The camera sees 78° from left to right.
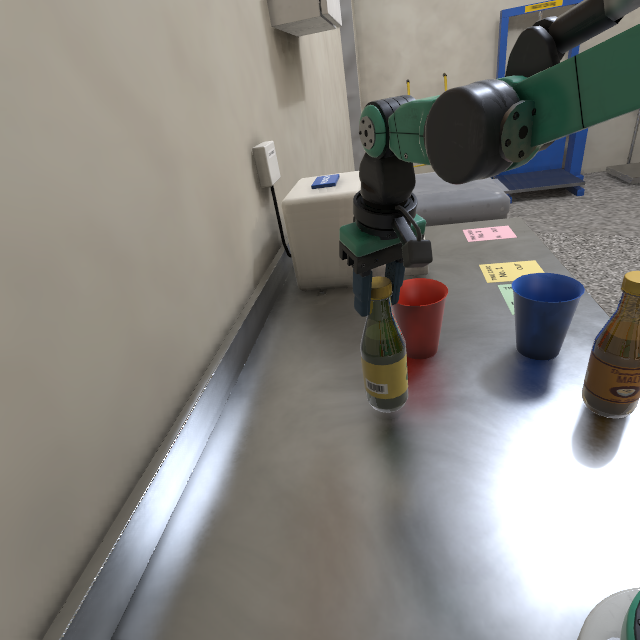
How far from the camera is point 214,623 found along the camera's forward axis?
1.121 ft

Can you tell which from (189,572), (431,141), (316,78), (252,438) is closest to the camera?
(431,141)

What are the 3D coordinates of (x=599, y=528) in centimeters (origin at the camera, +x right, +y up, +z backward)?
(25.3, -18.8, -35.9)

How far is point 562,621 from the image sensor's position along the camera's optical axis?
0.306 m

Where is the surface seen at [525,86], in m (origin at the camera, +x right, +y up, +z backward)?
(0.108, 0.123, -0.209)

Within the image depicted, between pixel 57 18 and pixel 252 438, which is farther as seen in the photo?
pixel 252 438

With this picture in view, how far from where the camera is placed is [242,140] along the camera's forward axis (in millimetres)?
767

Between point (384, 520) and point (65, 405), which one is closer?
point (65, 405)

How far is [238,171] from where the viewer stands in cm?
73.9

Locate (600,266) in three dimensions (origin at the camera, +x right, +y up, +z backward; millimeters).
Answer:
(1776, 339, -2515)

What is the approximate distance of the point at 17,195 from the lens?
304 mm

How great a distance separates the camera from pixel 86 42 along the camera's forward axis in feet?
1.255

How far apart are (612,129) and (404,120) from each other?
16.586 feet

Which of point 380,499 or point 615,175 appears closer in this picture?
point 380,499

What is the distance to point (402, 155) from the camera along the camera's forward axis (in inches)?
11.30

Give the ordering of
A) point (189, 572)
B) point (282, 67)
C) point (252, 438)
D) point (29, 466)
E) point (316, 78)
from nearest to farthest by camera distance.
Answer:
point (29, 466) → point (189, 572) → point (252, 438) → point (282, 67) → point (316, 78)

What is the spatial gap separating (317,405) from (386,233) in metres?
0.287

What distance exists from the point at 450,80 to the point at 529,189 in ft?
4.536

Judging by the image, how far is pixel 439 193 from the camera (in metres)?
1.325

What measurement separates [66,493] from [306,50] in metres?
1.573

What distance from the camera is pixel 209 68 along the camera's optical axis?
64.3cm

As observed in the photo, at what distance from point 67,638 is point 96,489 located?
0.107 metres

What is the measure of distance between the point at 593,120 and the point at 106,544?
18.29 inches
